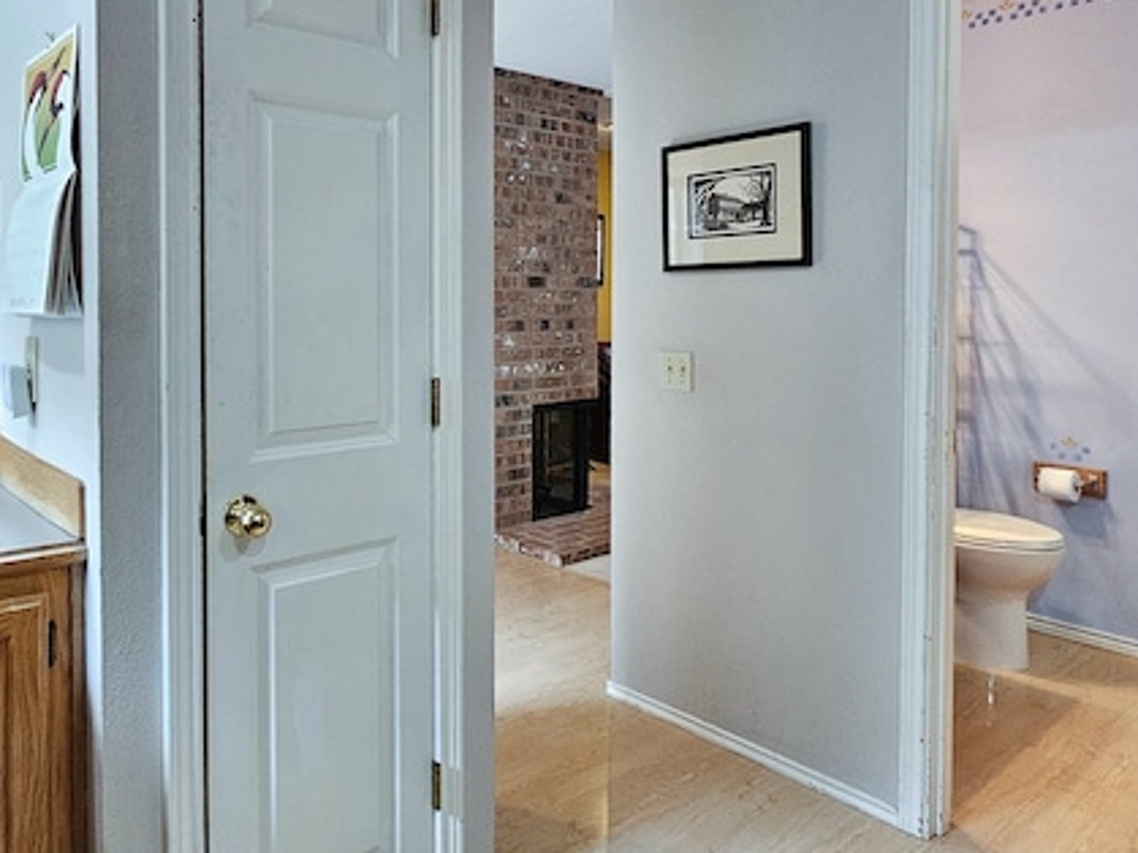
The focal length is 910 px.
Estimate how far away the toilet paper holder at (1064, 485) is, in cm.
312.7
